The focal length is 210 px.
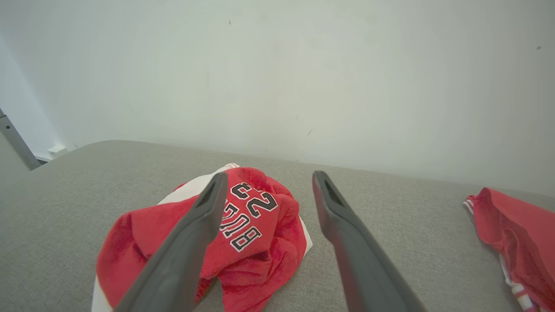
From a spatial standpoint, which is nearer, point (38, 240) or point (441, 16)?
point (38, 240)

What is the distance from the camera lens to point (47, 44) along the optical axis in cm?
65.6

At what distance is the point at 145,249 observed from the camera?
13.8cm

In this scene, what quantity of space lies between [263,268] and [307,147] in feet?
1.337

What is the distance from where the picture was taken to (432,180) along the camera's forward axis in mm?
351

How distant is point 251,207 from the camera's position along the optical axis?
0.169 metres

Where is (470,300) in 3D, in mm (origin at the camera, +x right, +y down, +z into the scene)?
(177, 131, 182)

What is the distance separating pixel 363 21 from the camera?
0.384 metres

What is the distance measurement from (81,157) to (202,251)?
53.8cm

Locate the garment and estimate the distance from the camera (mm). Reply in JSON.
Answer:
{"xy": [260, 229], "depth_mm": 161}

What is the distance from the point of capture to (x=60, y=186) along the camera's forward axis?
0.350 meters

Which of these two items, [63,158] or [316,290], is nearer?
[316,290]

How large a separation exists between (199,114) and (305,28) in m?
0.352

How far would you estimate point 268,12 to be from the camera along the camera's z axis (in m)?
0.424

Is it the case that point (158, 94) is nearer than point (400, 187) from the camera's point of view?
No

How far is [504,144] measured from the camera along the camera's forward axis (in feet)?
1.324

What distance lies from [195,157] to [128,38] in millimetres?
410

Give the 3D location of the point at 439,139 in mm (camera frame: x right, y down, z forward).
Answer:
(346, -34, 439)
